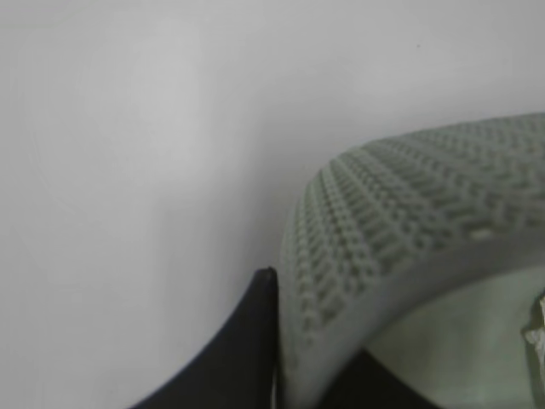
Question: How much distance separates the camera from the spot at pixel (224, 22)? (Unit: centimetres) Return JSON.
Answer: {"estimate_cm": 22}

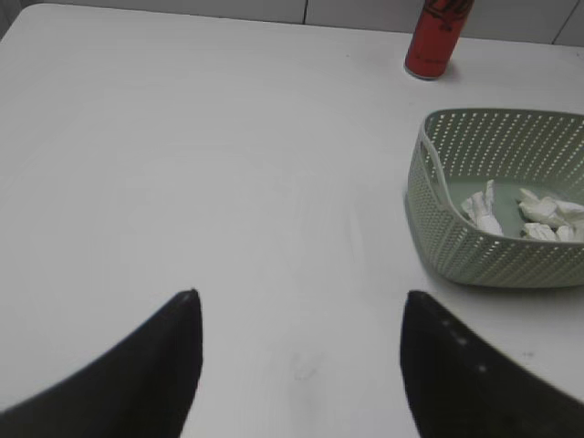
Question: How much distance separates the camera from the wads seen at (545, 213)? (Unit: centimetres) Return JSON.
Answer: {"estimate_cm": 43}

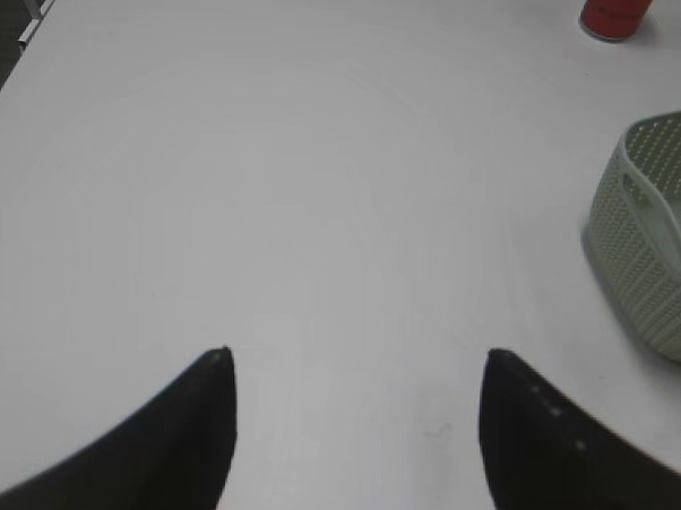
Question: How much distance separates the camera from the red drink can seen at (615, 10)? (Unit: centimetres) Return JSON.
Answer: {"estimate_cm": 50}

